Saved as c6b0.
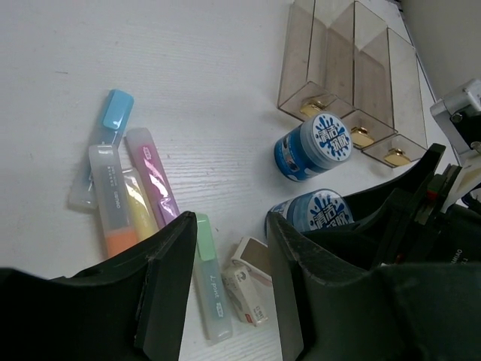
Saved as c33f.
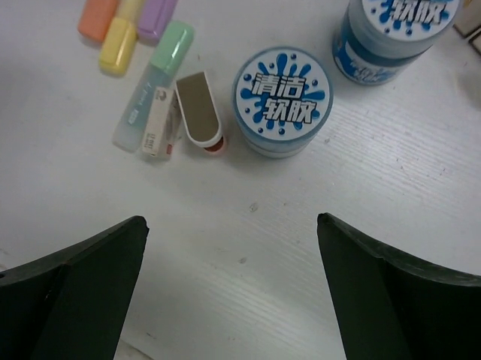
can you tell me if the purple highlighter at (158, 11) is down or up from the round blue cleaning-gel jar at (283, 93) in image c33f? up
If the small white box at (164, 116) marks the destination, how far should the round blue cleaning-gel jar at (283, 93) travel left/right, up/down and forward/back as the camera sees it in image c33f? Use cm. left by 8.6 centimetres, then down by 0.4 centimetres, then forward by 4.7 centimetres
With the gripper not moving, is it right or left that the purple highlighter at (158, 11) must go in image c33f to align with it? right
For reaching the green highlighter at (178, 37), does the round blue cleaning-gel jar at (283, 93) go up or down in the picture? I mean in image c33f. up
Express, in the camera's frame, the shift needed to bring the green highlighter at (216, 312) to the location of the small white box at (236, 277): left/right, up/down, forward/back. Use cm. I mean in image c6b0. right by 1.9 centimetres, then up by 3.1 centimetres, then forward by 0.1 centimetres
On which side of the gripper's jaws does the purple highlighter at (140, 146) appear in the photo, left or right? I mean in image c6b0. left
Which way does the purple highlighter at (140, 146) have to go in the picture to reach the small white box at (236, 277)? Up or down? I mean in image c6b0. down
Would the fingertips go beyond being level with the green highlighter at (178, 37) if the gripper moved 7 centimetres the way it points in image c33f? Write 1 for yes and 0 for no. 0
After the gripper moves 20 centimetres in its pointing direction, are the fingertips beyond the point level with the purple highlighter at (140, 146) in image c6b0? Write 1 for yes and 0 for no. 1
